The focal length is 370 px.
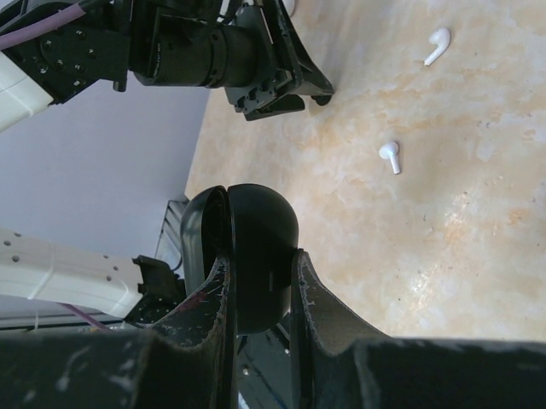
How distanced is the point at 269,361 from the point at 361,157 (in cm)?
28.0

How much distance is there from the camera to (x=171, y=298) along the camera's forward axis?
49.7cm

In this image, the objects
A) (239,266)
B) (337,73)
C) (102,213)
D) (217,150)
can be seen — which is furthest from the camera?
(102,213)

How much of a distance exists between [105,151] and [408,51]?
1.936 ft

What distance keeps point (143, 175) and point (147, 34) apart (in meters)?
0.52

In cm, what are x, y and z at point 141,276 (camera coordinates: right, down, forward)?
(-17.3, 9.5, 48.7)

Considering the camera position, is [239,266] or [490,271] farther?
[490,271]

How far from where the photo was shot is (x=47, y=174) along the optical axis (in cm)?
68.6

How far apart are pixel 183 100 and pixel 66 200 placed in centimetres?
30.2

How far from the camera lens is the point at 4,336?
34mm

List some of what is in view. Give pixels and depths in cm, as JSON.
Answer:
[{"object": "charging case", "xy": [254, 217], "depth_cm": 12.8}]

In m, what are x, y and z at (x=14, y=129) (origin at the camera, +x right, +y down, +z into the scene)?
(-0.443, -0.128, 0.633)

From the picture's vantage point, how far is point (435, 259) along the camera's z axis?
0.30 m

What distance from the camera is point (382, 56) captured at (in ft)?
1.22

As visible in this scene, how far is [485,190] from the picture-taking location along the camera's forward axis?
0.28 m

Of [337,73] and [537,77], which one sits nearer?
[537,77]

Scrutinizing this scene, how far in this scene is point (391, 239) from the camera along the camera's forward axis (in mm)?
342

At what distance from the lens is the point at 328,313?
0.09 m
